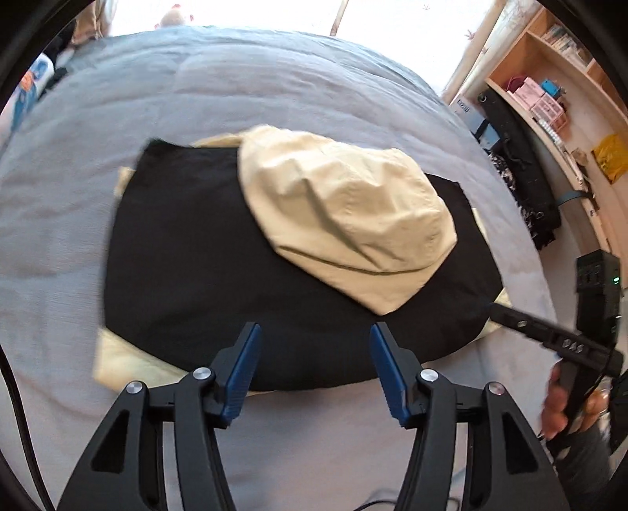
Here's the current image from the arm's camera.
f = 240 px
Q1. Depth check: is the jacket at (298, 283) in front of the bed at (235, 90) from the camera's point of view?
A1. yes

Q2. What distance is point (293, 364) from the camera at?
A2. about 19.4 centimeters

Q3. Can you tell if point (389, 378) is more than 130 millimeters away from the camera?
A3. no

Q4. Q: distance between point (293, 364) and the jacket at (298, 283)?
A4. about 7.4 centimeters

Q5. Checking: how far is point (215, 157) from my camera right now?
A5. about 25.5 centimeters

